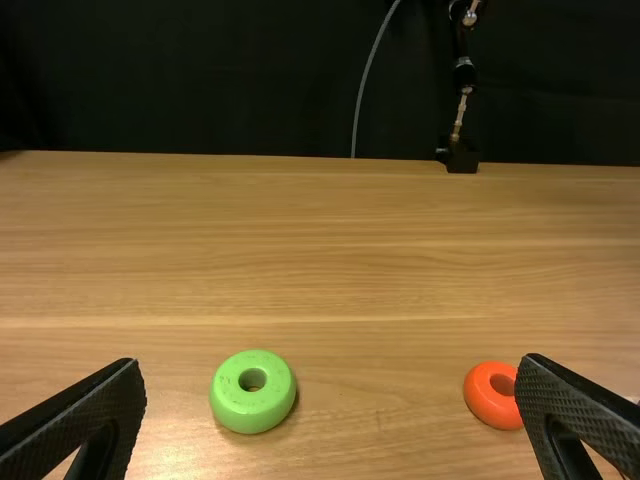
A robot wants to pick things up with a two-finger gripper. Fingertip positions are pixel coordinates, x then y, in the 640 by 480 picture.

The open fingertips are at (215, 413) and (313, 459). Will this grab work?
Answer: No

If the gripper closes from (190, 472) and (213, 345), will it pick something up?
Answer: No

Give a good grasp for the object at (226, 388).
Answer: [[192, 404], [310, 389]]

